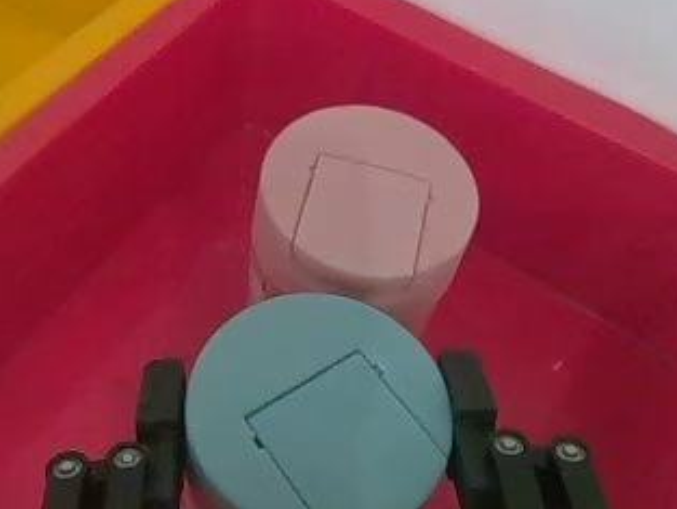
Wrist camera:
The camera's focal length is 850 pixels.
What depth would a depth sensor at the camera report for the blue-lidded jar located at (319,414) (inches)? 6.5 inches
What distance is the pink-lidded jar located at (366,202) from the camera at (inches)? 7.4 inches
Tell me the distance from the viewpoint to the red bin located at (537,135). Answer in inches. 9.5 inches
